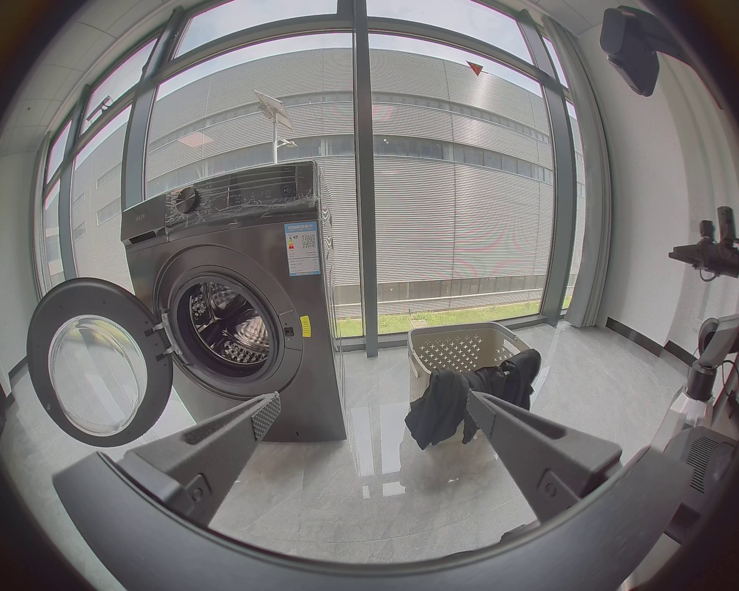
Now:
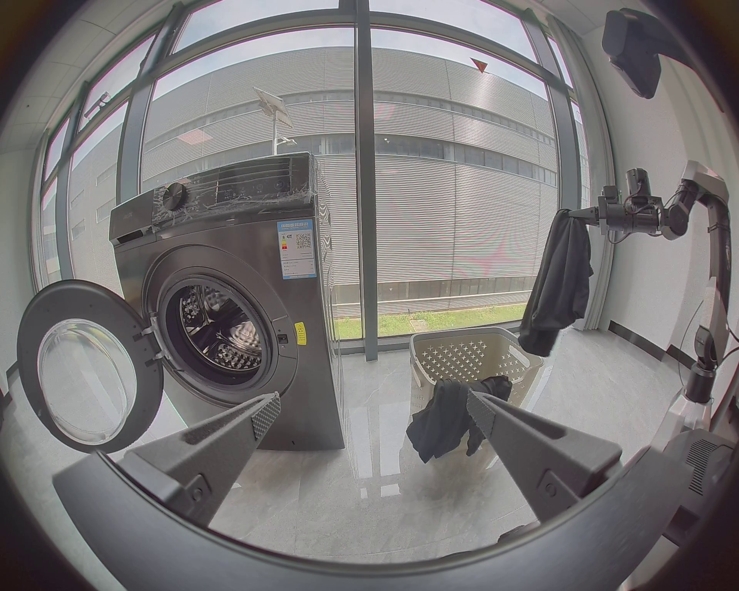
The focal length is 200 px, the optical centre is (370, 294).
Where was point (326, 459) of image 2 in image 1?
[328, 450]
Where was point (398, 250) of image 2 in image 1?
[398, 249]
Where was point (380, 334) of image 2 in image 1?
[380, 332]
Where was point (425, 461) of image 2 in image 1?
[423, 448]
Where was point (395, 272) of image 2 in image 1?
[395, 272]
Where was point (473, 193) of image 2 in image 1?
[472, 193]
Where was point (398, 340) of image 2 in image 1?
[398, 337]
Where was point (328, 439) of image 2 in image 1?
[331, 430]
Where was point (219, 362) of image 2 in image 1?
[226, 357]
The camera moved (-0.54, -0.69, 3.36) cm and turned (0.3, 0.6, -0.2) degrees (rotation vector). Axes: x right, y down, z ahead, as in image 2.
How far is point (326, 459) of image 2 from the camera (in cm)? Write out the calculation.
Same point in image 1: (328, 450)
Lens distortion: too large to triangulate
Depth by eye ≈ 55.0 cm
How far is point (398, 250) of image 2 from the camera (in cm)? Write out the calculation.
Same point in image 1: (398, 249)
Lens distortion: small
With the camera's turn undone = (398, 249) rotated by (-0.3, -0.6, 0.2) degrees = (396, 250)
Parallax in x = 396 - 398 = -2 px, too small to triangulate
Depth by eye ≈ 106.5 cm
